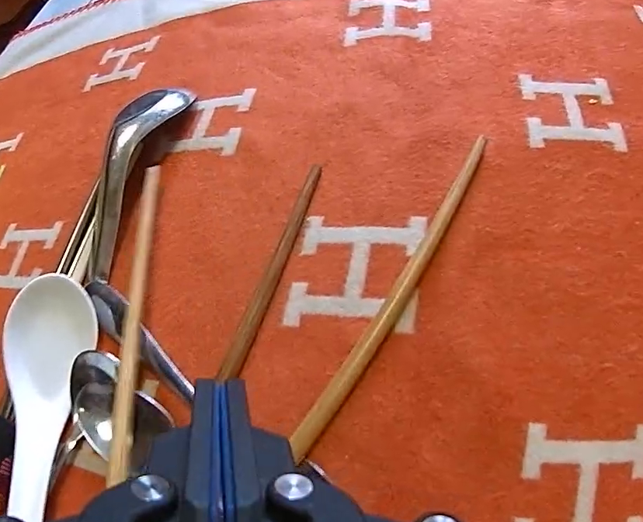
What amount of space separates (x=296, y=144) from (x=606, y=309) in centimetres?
14.1

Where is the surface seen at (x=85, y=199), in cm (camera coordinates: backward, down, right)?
(-21.9, -3.2, -11.9)

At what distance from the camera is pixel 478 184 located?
17.3 cm

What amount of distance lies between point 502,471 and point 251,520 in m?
0.087

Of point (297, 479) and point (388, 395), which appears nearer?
point (297, 479)

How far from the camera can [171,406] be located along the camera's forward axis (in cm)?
15.7

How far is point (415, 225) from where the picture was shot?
0.171 m

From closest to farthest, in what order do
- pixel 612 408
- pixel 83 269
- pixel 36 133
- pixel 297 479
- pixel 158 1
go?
pixel 297 479, pixel 612 408, pixel 83 269, pixel 36 133, pixel 158 1

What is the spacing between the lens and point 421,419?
0.139m

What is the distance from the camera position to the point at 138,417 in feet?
0.492

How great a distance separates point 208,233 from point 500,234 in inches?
4.50

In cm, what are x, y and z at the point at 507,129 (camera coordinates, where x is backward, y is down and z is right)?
(-18.2, -5.3, 7.9)

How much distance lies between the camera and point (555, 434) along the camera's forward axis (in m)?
0.127

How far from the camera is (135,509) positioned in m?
0.067

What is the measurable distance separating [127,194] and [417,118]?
0.138 meters

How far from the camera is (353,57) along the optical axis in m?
0.222

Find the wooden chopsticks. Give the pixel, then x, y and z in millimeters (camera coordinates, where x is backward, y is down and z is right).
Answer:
(392, 303), at (-156, 14, 24)

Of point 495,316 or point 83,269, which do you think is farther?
point 83,269
